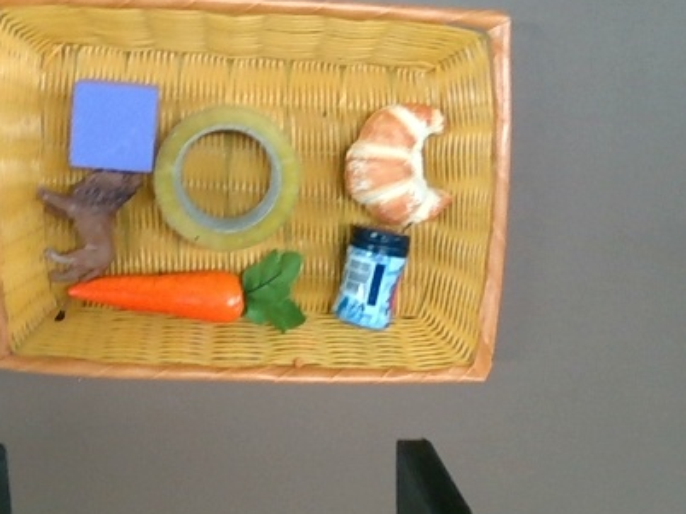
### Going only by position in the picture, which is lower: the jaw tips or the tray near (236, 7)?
The jaw tips

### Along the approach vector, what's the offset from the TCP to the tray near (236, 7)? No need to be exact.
0.33 meters

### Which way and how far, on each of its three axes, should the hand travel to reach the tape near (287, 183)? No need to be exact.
Right: 0.04 meters / up: 0.04 meters / forward: 0.35 meters

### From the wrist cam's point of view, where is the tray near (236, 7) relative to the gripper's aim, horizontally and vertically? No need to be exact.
Right: 0.01 meters / up: 0.17 meters

